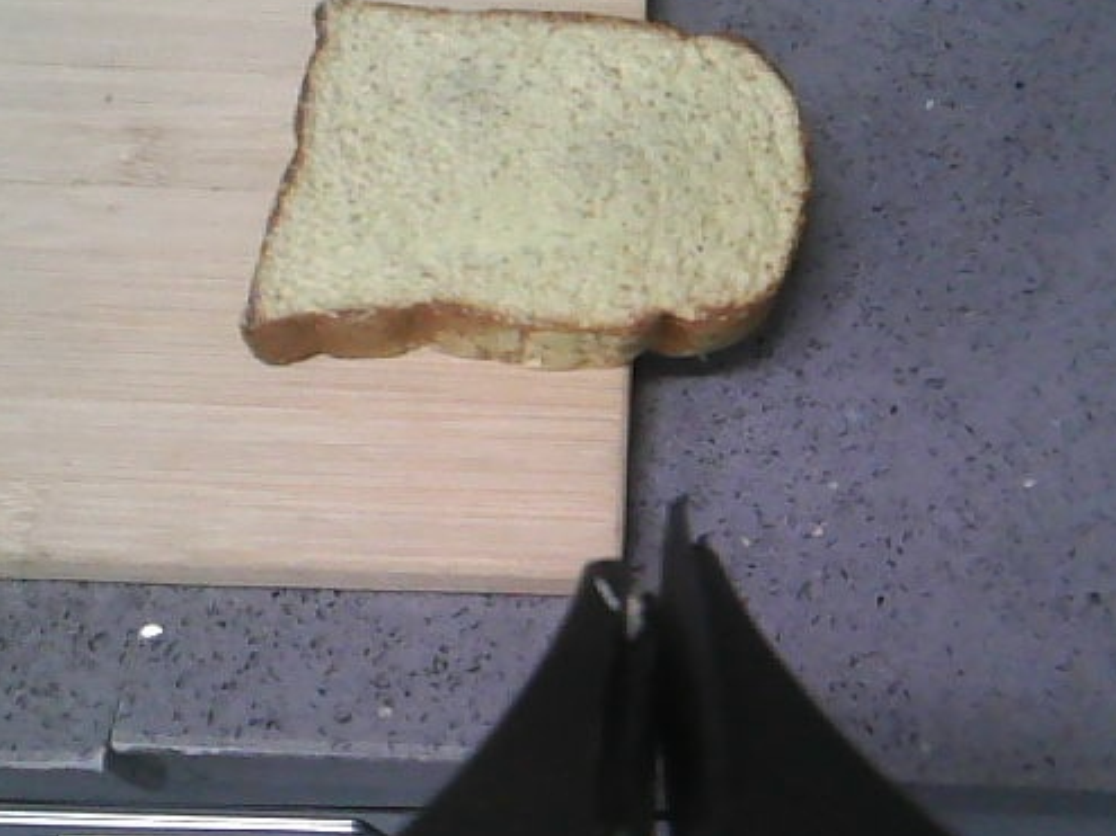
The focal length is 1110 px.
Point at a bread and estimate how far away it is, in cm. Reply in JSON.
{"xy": [562, 192], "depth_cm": 29.7}
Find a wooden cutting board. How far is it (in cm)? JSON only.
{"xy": [116, 34], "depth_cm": 34.6}
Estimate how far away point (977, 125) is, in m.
0.355
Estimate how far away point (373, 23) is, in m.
0.328
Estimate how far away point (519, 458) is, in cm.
27.5
